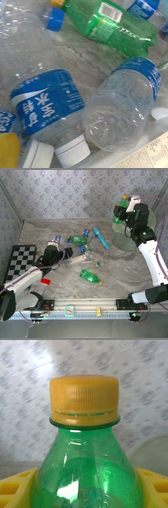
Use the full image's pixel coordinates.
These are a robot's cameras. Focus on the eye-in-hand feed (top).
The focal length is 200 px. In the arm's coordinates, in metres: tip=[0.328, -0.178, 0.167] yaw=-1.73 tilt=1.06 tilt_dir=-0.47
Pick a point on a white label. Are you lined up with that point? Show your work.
White label: pixel (110, 12)
Going straight down, the gripper lands at: (56, 163)
Gap right in the image ≈ 0.037 m
Gap up in the image ≈ 0.183 m
Image right, in the arm's axes = (cos(yaw), sin(yaw)) = (cos(-1.73), sin(-1.73)) = (-0.159, -0.987)
Image up, in the arm's axes = (-sin(yaw), cos(yaw)) = (0.987, -0.159)
Move = gap right × image right + gap up × image up = 0.037 × (-0.159, -0.987) + 0.183 × (0.987, -0.159) = (0.175, -0.066) m
Target = tip + move = (0.328, -0.178) + (0.175, -0.066) = (0.503, -0.244) m
Distance to move = √(0.175² + (-0.066)²) = 0.187 m
Lined up (within 0.02 m)? 0.187 ≥ 0.02, so no
